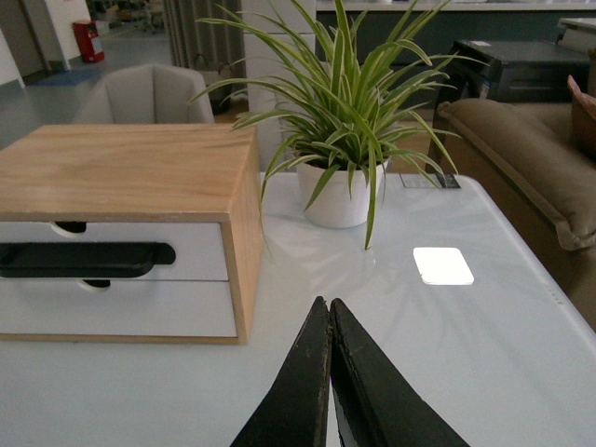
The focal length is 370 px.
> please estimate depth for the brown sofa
Around 1.178 m.
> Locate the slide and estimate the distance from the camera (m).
No slide in view, so I can't say.
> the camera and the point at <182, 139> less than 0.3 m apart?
Nope.
